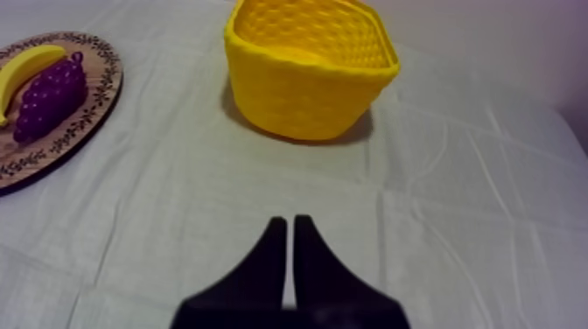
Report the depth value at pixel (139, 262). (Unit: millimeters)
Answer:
Roughly 245 millimeters.
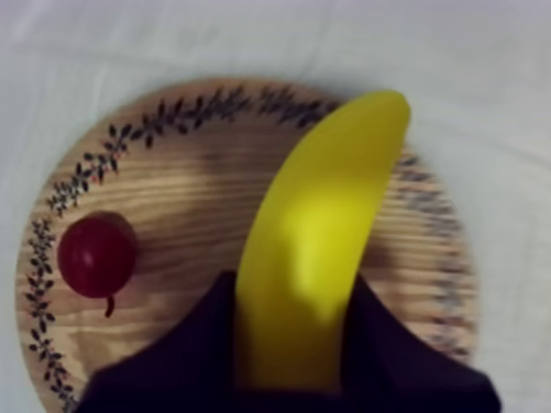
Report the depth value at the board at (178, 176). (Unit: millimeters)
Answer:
Roughly 257 millimeters.
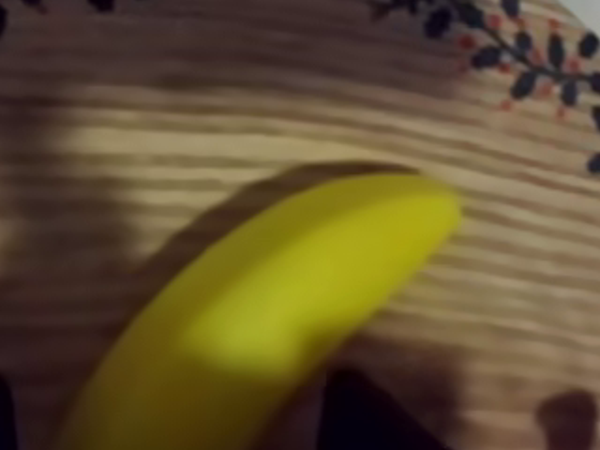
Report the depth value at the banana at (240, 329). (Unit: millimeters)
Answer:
Roughly 122 millimeters.
